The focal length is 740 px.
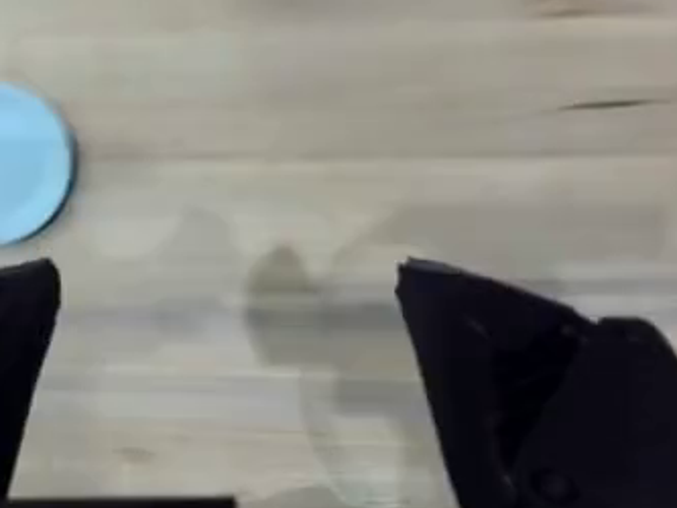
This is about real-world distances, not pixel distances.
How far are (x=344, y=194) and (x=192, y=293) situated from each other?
12.1 centimetres

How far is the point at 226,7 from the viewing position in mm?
493

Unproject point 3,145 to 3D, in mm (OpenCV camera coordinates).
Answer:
(-231, -75, 485)

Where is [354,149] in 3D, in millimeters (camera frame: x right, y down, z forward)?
(10, -69, 494)

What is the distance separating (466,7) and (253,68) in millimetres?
144

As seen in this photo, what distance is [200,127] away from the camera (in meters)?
0.493

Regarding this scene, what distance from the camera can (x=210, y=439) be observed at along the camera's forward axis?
0.491m

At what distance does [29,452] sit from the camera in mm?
490

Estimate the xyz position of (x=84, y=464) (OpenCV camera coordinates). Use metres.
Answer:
(-0.172, 0.143, 0.490)

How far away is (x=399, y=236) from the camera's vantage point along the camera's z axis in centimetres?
49.4

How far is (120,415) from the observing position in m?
0.491

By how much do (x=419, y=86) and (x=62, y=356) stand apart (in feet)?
0.986

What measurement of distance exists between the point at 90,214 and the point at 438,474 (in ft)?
0.933

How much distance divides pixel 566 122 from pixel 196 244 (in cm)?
25.0

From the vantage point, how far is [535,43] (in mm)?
497

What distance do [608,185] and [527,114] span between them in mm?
67

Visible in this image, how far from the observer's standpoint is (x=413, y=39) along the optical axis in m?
0.495

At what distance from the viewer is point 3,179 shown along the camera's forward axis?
0.485 m
